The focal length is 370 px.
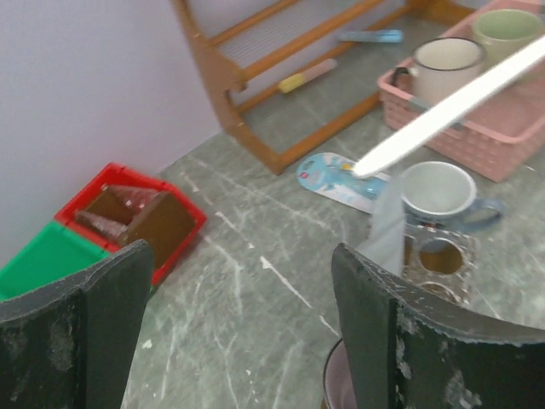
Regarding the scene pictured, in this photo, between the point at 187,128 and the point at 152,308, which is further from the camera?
the point at 187,128

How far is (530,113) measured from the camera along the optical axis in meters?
0.544

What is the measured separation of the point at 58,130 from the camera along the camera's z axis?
1.687 ft

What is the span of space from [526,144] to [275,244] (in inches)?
12.96

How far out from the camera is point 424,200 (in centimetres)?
38.4

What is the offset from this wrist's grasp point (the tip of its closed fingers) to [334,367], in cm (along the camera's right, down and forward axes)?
(6.1, 10.8, 13.8)

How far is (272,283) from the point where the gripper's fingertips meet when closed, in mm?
324

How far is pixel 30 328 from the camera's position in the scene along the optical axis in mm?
68

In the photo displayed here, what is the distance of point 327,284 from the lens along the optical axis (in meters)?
0.446

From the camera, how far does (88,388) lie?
0.299 feet

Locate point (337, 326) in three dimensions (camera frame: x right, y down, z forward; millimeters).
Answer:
(72, 136, 412)

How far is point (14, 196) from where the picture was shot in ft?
1.715

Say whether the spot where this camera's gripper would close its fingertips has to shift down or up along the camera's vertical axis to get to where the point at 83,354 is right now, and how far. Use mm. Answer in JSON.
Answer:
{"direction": "down", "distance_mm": 19}

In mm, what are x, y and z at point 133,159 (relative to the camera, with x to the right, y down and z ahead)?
(-234, -75, 607)

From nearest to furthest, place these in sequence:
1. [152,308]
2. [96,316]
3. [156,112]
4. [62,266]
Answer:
[96,316], [152,308], [62,266], [156,112]

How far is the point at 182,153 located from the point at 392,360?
24.29 inches

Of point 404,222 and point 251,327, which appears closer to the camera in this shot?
point 404,222

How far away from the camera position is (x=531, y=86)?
0.576 metres

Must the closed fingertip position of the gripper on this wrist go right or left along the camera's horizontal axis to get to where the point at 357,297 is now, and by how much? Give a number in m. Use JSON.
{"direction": "right", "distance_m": 0.039}

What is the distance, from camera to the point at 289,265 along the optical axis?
1.553ft

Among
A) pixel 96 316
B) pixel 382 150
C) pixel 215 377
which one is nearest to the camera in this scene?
pixel 96 316

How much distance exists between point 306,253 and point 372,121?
0.266 metres

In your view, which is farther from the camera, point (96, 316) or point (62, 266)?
point (62, 266)

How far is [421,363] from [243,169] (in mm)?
544

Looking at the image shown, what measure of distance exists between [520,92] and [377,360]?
0.629 meters

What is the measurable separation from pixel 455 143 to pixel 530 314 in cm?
22.5

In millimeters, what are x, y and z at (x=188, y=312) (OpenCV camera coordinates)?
(-107, 137, 460)
